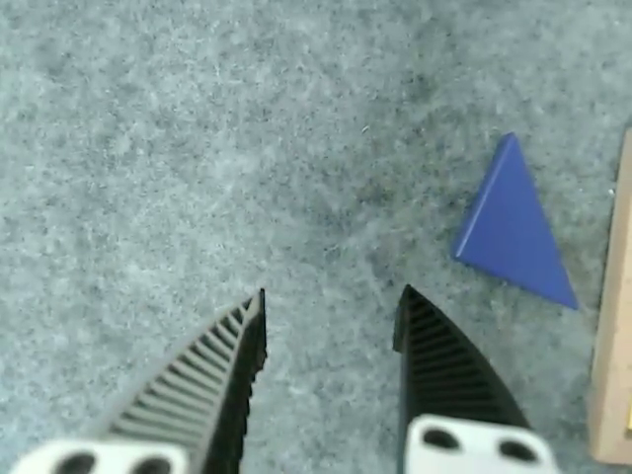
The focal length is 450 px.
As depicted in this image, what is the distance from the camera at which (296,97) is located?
0.17 metres

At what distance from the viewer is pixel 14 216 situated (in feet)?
0.56

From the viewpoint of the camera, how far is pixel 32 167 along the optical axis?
169mm

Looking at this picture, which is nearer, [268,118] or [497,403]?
[497,403]

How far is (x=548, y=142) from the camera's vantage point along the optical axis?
0.551 feet

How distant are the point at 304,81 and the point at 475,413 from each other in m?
0.12

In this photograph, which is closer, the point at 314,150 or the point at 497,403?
the point at 497,403

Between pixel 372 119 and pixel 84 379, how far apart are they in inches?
5.96

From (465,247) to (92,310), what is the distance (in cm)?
14.3

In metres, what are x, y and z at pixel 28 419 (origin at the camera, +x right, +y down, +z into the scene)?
(-0.113, 0.075, 0.181)

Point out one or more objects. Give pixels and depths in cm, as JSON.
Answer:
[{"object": "dark blue triangle", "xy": [513, 222], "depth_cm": 16.3}]

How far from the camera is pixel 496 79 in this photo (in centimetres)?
16.5

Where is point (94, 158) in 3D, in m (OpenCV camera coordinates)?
(-0.079, -0.028, 0.168)

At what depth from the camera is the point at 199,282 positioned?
0.17 m

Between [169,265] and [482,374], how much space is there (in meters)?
0.12

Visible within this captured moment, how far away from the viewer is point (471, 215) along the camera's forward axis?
6.49 inches

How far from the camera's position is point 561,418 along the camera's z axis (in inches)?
7.02
